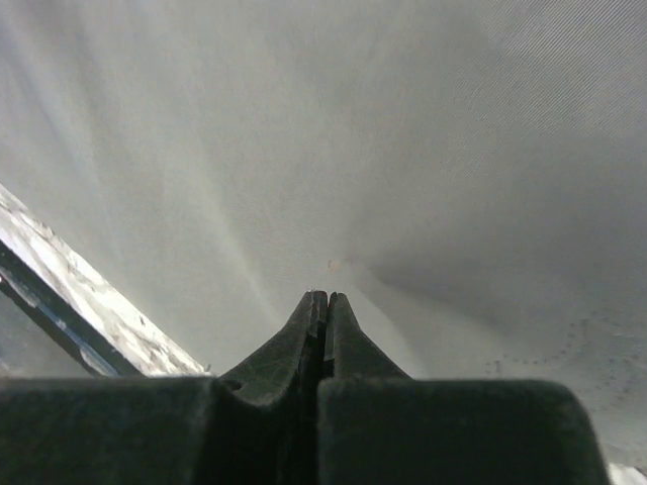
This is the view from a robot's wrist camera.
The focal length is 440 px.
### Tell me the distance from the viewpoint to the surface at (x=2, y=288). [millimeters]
~480 millimeters

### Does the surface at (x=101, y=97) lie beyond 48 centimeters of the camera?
no

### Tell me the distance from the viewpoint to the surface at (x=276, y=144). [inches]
~6 inches

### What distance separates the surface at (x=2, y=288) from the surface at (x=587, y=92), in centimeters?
~56 centimeters

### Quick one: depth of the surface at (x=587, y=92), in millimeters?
~98 millimeters

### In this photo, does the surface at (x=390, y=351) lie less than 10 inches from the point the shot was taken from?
yes

